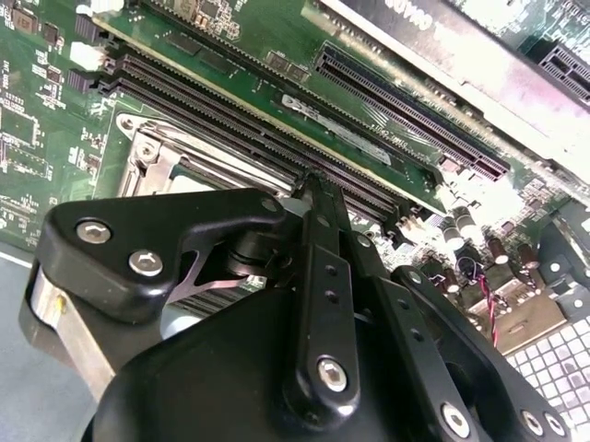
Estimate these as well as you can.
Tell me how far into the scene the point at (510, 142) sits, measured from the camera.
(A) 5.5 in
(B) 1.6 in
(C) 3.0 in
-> C
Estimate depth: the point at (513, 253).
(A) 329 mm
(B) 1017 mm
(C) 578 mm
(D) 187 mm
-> D
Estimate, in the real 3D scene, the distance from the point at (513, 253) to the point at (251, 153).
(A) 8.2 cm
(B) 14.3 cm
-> B
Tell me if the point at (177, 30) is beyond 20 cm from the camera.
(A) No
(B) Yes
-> A
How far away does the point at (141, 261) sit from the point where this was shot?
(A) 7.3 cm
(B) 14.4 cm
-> A
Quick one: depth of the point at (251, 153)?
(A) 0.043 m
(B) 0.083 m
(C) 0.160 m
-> C
